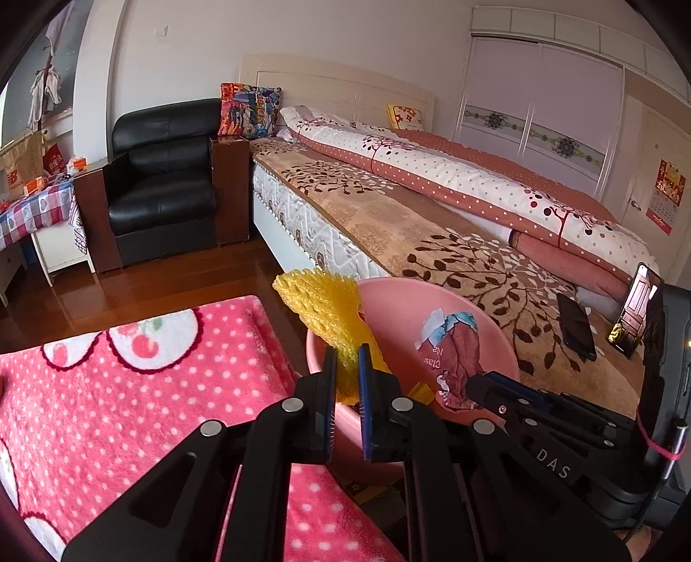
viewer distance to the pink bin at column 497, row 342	27.2 cm
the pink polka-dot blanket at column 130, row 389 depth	17.8 cm
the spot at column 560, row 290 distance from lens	39.8 cm
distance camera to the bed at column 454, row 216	60.4 cm
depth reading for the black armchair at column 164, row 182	104.1 cm
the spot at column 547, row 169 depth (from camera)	176.4 cm
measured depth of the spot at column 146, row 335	22.2 cm
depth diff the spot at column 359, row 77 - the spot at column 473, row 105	-58.7 cm
